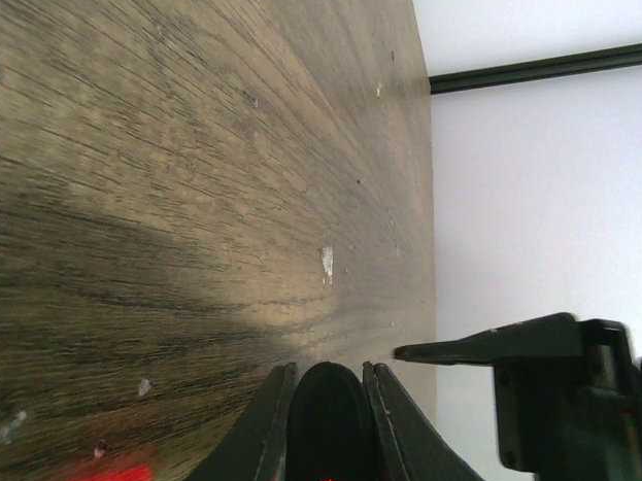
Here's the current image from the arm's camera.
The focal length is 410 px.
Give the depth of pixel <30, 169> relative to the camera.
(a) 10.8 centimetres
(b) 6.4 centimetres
(b) 6.4 centimetres
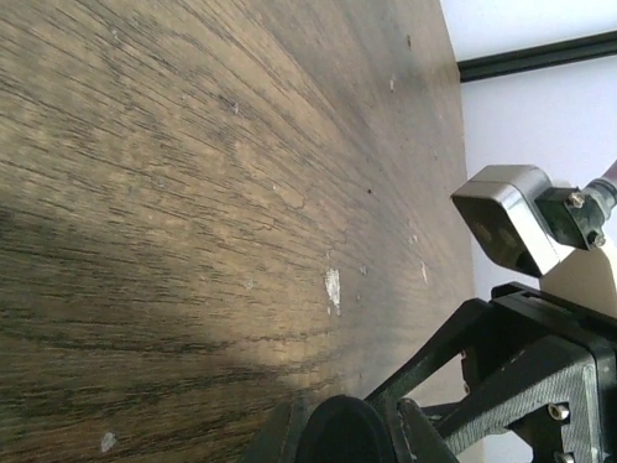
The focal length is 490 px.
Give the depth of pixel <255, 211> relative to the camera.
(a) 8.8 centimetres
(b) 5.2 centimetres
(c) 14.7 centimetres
(c) 14.7 centimetres
